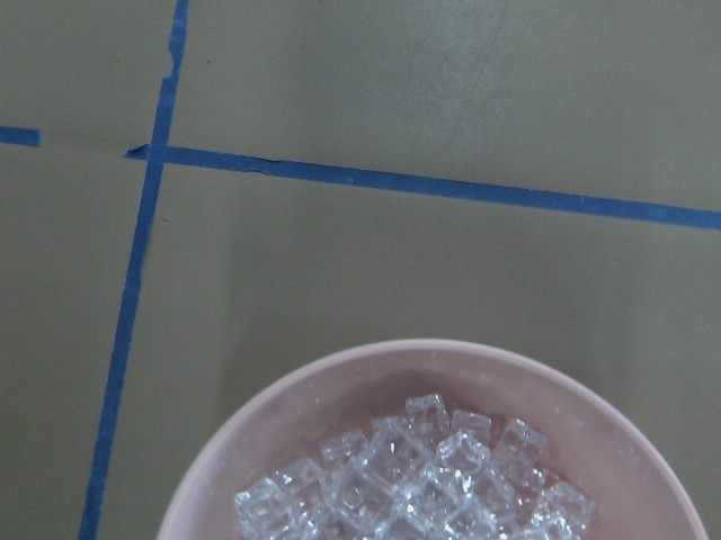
[request] What is the distance between the surface at [590, 378] and the surface at [10, 403], measured point to point? I need it in centimeters. Tell me briefly.
[reply] 32 centimeters
[request] Between the surface at [277, 96] and the surface at [611, 33], what's the distance? I need it in centimeters. Tell me briefly.
[reply] Approximately 19 centimeters.
[request] I'd like the distance from the camera to the surface at [397, 169]. I need it in centimeters. Tell me briefly.
[reply] About 29 centimeters.
[request] How far away from the viewer does the surface at [277, 96] sit? I need it in centimeters. Answer in a sentence.
[reply] I'd say 30 centimeters.
[request] Estimate how far from the lens the surface at [611, 33] is. I need it in centimeters. Answer in a sentence.
[reply] The surface at [611, 33] sits about 30 centimeters away.
[request] What's the range from the camera to the surface at [590, 378]? I need it in centimeters. Tell me briefly.
[reply] Around 28 centimeters.
